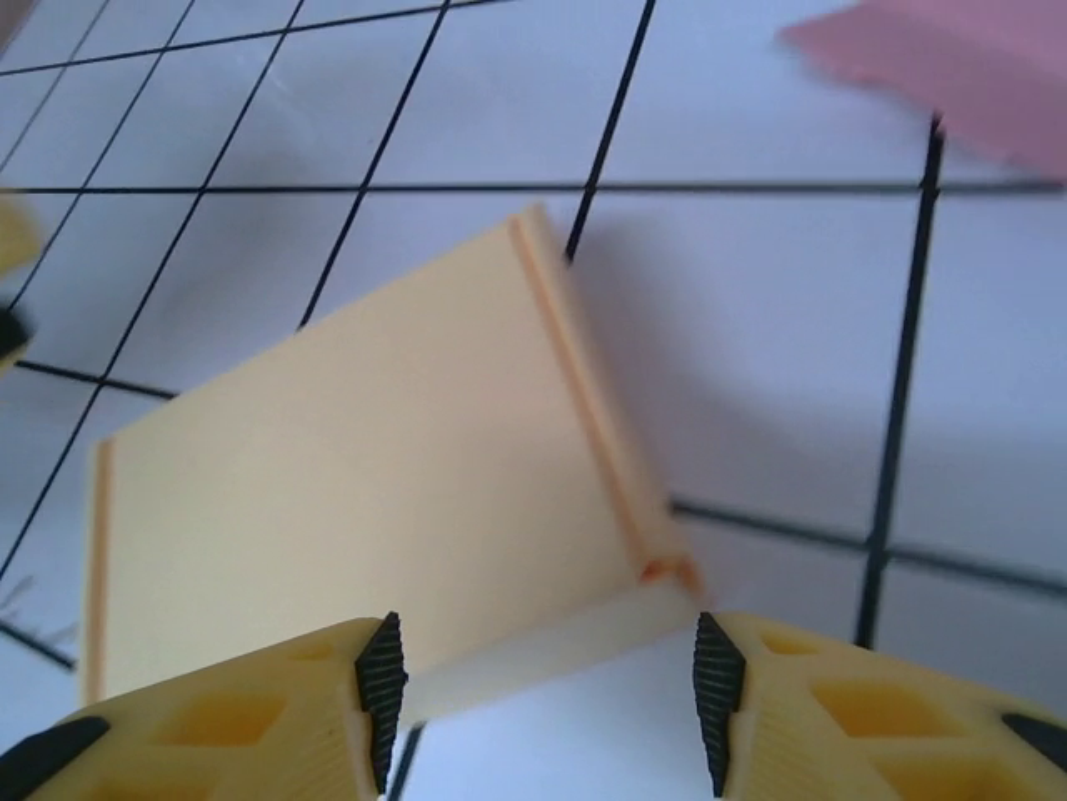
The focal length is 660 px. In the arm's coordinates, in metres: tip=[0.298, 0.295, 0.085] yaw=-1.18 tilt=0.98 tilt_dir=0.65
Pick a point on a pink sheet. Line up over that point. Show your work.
Pink sheet: pixel (951, 67)
Where the gripper would land: (661, 684)
Offset right in the image ≈ 0.102 m
Offset up in the image ≈ 0.158 m
Image right, in the arm's axes = (cos(yaw), sin(yaw)) = (cos(-1.18), sin(-1.18)) = (0.381, -0.925)
Image up, in the arm's axes = (-sin(yaw), cos(yaw)) = (0.925, 0.381)
Move = offset right × image right + offset up × image up = 0.102 × (0.381, -0.925) + 0.158 × (0.925, 0.381) = (0.185, -0.034) m
New position = tip + move = (0.298, 0.295) + (0.185, -0.034) = (0.483, 0.261) m
Length of the move = √(0.185² + (-0.034)²) = 0.188 m
Lined up before the move (within 0.02 m)? 0.188 ≥ 0.02, so no
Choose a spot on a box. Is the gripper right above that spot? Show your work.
Box: pixel (367, 501)
Where the gripper would land: (661, 684)
Offset right in the image ≈ -0.058 m
Offset up in the image ≈ 0.041 m
Image right, in the arm's axes = (cos(yaw), sin(yaw)) = (cos(-1.18), sin(-1.18)) = (0.381, -0.925)
Image up, in the arm's axes = (-sin(yaw), cos(yaw)) = (0.925, 0.381)
Move = offset right × image right + offset up × image up = -0.058 × (0.381, -0.925) + 0.041 × (0.925, 0.381) = (0.016, 0.069) m
New position = tip + move = (0.298, 0.295) + (0.016, 0.069) = (0.314, 0.364) m
Length of the move = √(0.016² + 0.069²) = 0.071 m
Lined up (within 0.02 m)? 0.071 ≥ 0.02, so no
